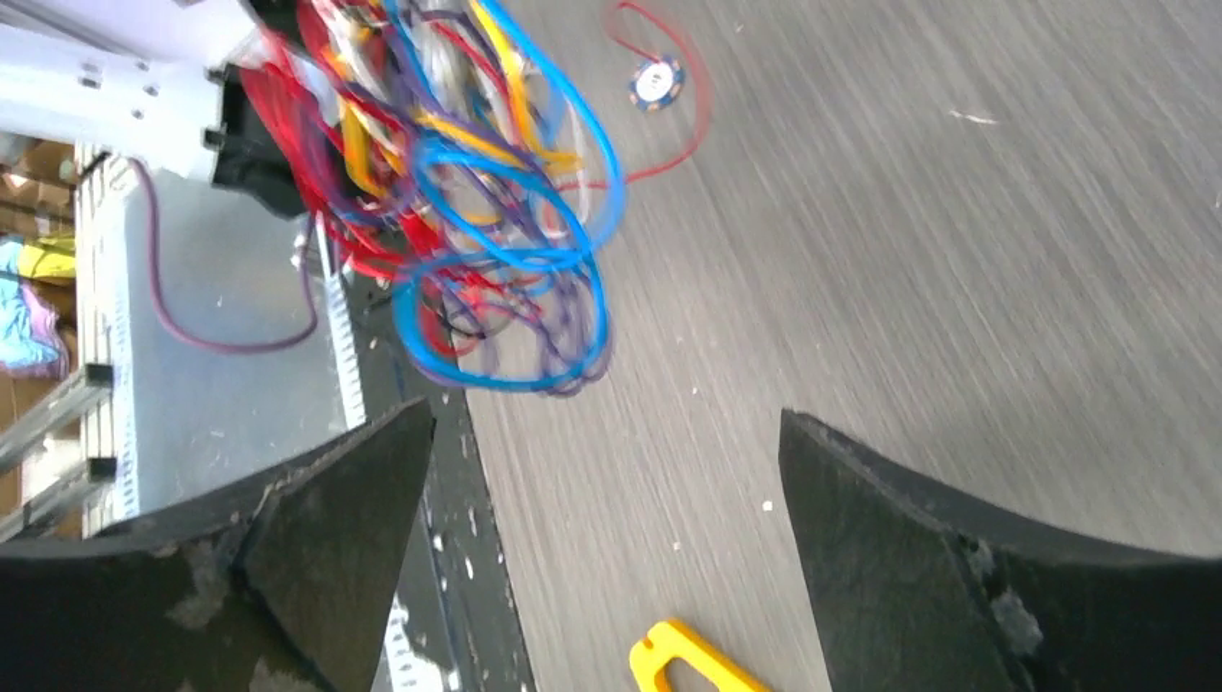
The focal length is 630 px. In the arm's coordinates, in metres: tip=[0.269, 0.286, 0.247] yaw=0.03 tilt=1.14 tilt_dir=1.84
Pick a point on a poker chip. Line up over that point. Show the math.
Poker chip: pixel (654, 85)
Going straight down, the gripper lands at: (798, 452)
Offset right in the image: about -0.081 m
Offset up in the image: about 0.253 m
Image right, in the arm's axes = (cos(yaw), sin(yaw)) = (cos(0.03), sin(0.03)) = (1.000, 0.030)
Image up, in the arm's axes = (-sin(yaw), cos(yaw)) = (-0.030, 1.000)
Move = offset right * image right + offset up * image up = -0.081 * (1.000, 0.030) + 0.253 * (-0.030, 1.000) = (-0.089, 0.251) m
New position = tip + move = (0.269, 0.286) + (-0.089, 0.251) = (0.180, 0.537) m
Length of the move = sqrt((-0.089)^2 + 0.251^2) = 0.266 m
Lined up to begin with (within 0.02 m)? 0.266 >= 0.02, so no
